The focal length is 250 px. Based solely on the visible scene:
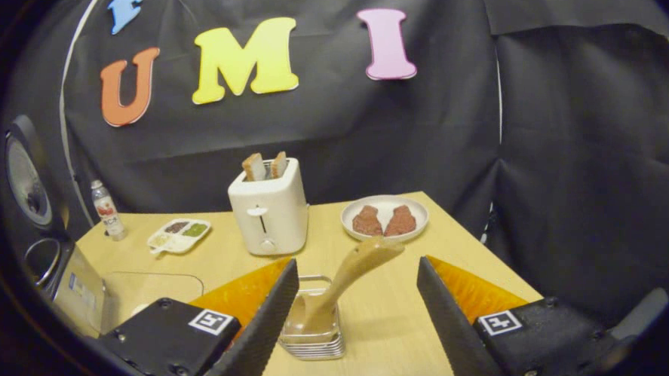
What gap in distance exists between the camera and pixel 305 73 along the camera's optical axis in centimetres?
67.4

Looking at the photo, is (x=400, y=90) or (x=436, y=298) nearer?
(x=436, y=298)

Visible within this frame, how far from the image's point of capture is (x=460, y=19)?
0.610 m

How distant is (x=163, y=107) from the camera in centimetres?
65.1

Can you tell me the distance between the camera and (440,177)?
797mm

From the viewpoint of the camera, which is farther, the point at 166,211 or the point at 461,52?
the point at 166,211

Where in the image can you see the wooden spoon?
(354,273)

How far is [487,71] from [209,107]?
3.284 ft

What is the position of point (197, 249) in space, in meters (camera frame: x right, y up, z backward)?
(-0.320, -0.166, -0.491)

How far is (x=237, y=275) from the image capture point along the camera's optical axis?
405 mm

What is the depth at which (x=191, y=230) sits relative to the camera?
551 millimetres

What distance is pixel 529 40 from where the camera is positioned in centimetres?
48.0

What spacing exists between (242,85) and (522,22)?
1.027 m

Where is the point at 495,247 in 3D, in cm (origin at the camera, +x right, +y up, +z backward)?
(67.0, -30.5, -84.2)

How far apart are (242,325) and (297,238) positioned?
390 mm

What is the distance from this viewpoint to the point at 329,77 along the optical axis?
681 millimetres

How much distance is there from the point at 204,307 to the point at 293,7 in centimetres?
90.5

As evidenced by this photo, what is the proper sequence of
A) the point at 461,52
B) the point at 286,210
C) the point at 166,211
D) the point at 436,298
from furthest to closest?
the point at 166,211
the point at 461,52
the point at 286,210
the point at 436,298
